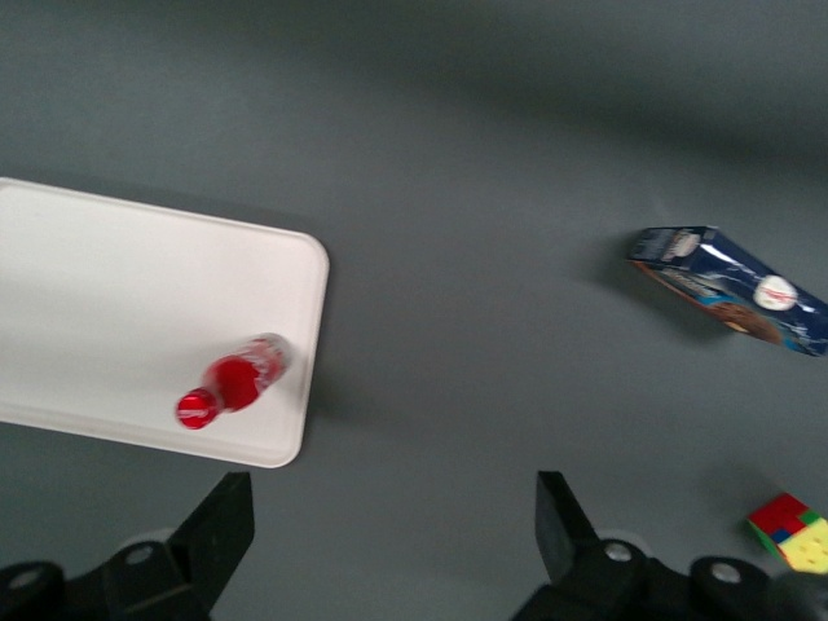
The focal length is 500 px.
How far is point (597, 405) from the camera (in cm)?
56.8
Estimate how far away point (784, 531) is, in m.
0.547
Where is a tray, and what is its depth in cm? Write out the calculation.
Pixel: (117, 296)
Edge pixels: (128, 442), (169, 209)
Span in the image = sqrt((169 - 128)^2 + (442 - 209)^2) = 237 px
True span: about 26.7 cm
Distance from the camera = focal length * true span / span in the image = 500 * 26.7 / 237 = 56.3 cm
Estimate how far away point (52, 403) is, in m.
0.558
